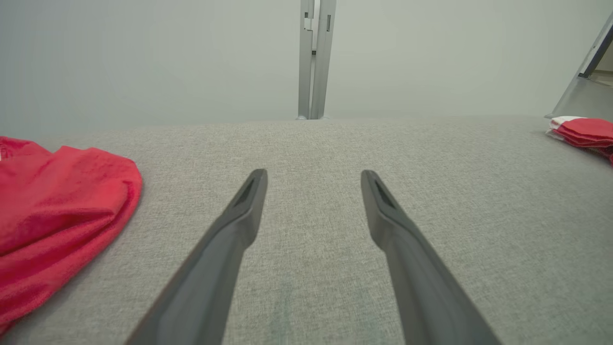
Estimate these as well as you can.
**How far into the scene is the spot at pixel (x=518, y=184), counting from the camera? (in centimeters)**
roughly 25.4 cm

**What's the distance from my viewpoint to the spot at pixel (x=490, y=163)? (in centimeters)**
roughly 28.7 cm

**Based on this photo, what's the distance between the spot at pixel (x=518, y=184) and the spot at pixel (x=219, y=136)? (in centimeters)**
roughly 36.5 cm

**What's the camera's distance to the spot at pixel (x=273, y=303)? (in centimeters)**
roughly 14.4 cm

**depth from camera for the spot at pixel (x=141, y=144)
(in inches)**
roughly 11.4 in

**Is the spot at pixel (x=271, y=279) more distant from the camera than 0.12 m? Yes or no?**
yes

